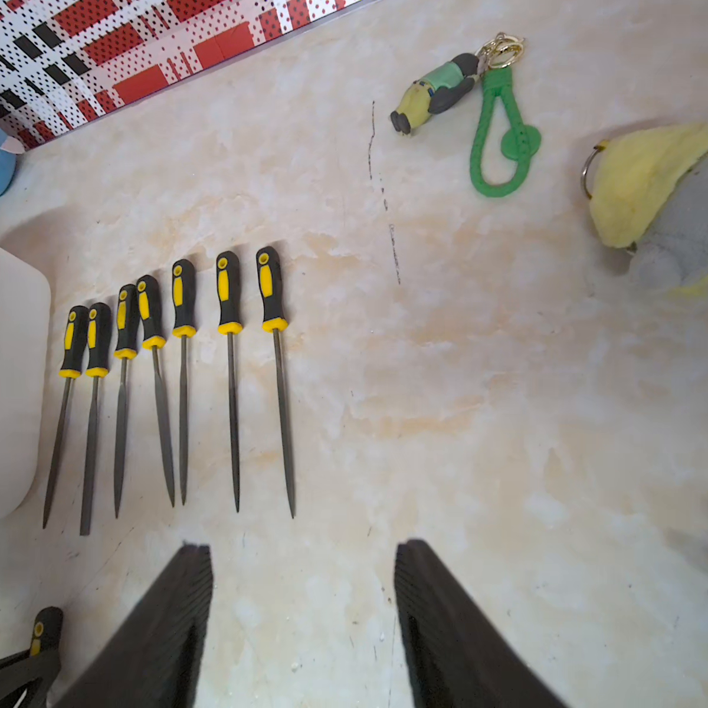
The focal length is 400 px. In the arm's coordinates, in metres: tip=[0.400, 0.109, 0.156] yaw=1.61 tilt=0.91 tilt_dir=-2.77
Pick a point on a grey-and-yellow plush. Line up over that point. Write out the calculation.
Grey-and-yellow plush: pixel (696, 207)
Going straight down, the gripper lands at: (401, 543)
Gap right in the image ~ 0.140 m
Gap up in the image ~ 0.123 m
Image right, in the arm's axes = (cos(yaw), sin(yaw)) = (cos(1.61), sin(1.61)) = (-0.039, 0.999)
Image up, in the arm's axes = (-sin(yaw), cos(yaw)) = (-0.999, -0.039)
Move = gap right * image right + gap up * image up = 0.140 * (-0.039, 0.999) + 0.123 * (-0.999, -0.039) = (-0.128, 0.135) m
Target = tip + move = (0.400, 0.109) + (-0.128, 0.135) = (0.272, 0.244) m
Distance to move = sqrt((-0.128)**2 + 0.135**2) = 0.186 m
Lined up before moving (within 0.02 m)? 0.186 >= 0.02, so no
